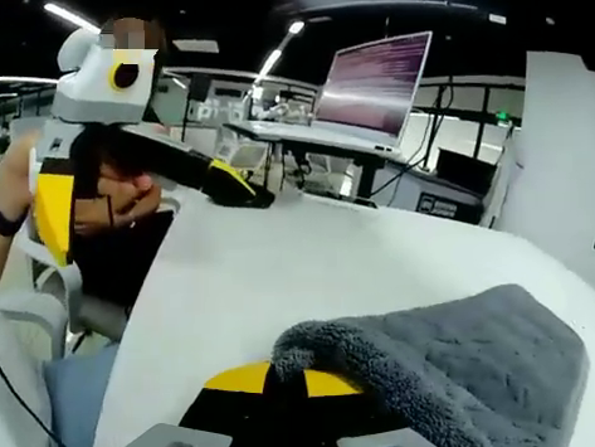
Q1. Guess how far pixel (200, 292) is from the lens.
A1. 19.0 cm

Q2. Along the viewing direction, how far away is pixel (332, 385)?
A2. 8.4 cm

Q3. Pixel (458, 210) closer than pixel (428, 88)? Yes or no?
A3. yes

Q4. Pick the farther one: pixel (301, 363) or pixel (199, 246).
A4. pixel (199, 246)

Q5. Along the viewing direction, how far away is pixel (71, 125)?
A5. 11.7 cm

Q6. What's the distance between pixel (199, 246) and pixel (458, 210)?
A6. 254.3 cm

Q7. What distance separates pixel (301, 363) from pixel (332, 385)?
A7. 2.3 cm

